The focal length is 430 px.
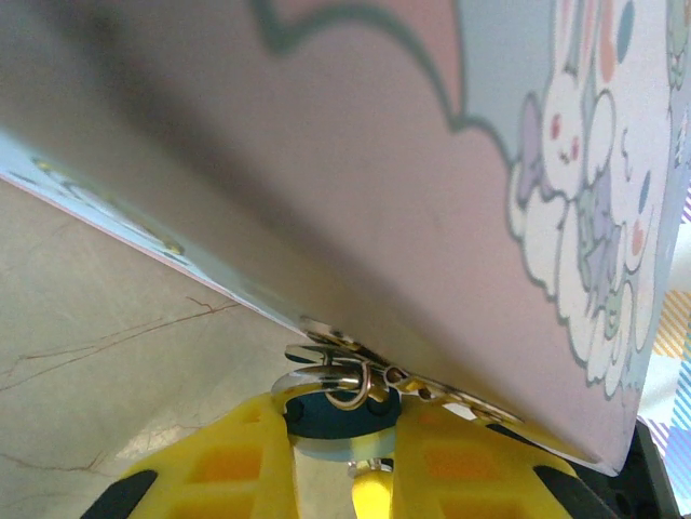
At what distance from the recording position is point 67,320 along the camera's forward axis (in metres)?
0.078

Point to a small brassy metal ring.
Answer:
(350, 380)

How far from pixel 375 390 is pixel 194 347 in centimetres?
4.5

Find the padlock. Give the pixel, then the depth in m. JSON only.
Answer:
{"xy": [324, 417], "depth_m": 0.082}

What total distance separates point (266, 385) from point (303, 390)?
38 mm

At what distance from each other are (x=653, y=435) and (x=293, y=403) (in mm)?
676

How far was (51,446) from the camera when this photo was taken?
79 millimetres

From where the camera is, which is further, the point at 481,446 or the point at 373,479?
the point at 373,479

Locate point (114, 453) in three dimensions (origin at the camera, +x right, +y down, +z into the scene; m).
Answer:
(-0.047, 0.040, 0.088)

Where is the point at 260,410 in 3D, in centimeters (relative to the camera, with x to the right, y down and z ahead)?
(-1.5, 2.9, 8.3)

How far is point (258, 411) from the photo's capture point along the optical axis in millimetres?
83

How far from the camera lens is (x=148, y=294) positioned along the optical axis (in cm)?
8.9

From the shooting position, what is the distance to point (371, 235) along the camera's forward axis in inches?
1.52

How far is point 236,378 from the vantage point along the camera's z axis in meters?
0.109

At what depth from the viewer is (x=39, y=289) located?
0.074 meters

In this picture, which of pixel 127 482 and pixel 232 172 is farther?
pixel 127 482

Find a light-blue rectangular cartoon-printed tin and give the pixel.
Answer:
(410, 161)

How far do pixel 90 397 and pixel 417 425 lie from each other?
0.064 meters

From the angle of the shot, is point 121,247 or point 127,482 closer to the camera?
point 127,482

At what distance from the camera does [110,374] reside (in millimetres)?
85
